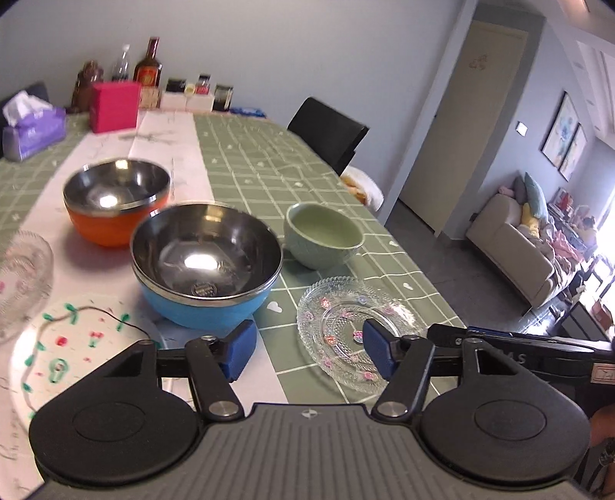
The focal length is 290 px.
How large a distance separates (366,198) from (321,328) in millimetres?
897

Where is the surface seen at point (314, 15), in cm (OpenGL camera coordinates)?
(2.1, 94.2, -82.3)

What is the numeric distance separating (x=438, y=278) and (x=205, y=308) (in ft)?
6.582

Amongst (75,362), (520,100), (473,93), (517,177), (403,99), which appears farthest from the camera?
(517,177)

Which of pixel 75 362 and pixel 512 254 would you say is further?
pixel 512 254

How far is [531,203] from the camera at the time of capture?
2163 millimetres

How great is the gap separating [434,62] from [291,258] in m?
1.433

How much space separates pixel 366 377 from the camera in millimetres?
248

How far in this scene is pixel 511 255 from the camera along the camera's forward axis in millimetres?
2002

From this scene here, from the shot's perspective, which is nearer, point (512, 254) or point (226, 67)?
point (226, 67)

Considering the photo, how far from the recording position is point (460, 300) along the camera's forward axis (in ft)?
5.847

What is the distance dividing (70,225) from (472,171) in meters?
2.585

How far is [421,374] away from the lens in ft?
0.242

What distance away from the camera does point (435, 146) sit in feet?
8.013

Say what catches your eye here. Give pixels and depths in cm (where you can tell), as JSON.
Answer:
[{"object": "painted white plate", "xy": [77, 346], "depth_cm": 16.9}, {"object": "pink box", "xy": [115, 106], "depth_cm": 50.3}, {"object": "blue bowl", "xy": [208, 265], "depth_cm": 25.1}, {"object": "orange bowl", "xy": [115, 200], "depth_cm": 27.9}, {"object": "black chair", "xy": [327, 131], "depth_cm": 76.4}, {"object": "tissue pack", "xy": [32, 133]}]

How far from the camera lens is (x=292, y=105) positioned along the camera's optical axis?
1065 mm

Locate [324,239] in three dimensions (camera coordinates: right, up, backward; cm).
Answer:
(2.1, 2.4, -38.7)

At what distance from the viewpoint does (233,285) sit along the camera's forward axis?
0.805 ft
